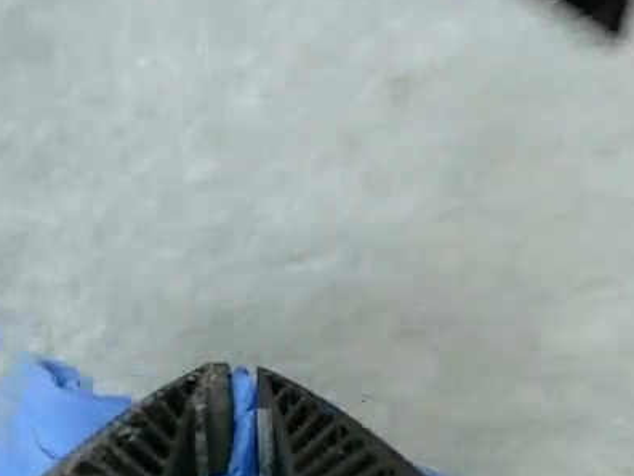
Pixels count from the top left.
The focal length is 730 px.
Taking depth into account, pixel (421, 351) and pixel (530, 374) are 5 cm apart.
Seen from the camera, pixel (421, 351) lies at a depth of 30 cm.
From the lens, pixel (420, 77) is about 32 cm away.
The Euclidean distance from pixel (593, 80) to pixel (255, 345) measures 20 cm.
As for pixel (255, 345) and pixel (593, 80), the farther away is pixel (593, 80).
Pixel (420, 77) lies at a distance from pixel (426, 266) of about 8 cm.
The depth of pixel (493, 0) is 34 cm.
